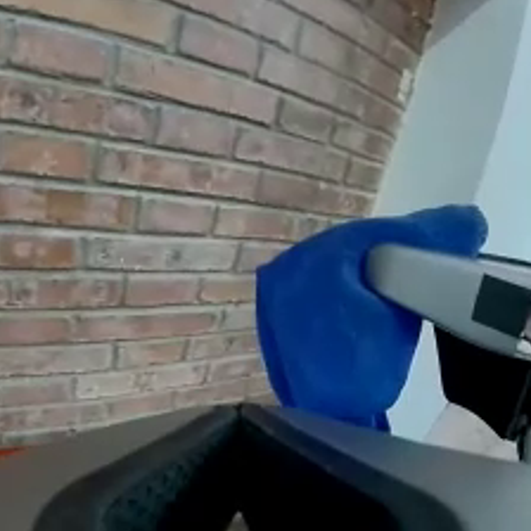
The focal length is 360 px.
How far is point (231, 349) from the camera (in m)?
0.661
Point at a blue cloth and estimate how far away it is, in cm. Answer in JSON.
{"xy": [340, 349], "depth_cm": 15.9}
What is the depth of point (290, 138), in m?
0.552
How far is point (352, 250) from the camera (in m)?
0.166
